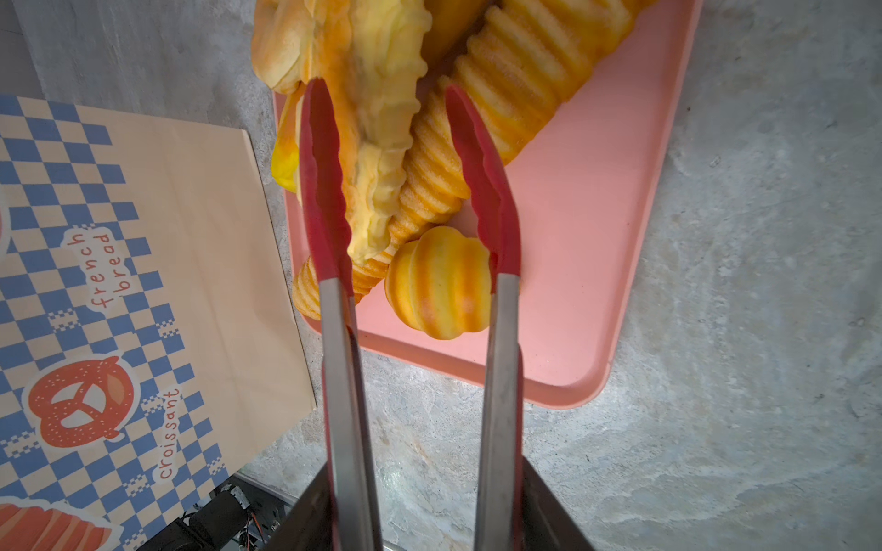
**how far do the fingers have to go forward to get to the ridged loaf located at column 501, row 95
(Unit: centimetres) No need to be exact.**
12

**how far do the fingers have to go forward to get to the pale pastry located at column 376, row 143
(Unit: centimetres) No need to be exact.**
11

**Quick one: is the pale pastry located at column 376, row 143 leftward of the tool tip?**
Yes.

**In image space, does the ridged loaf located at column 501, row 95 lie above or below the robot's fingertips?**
Above.

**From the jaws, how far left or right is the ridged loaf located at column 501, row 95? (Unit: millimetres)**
right by 37

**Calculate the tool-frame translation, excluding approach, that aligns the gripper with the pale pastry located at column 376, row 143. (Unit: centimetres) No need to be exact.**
left by 3, then up by 8

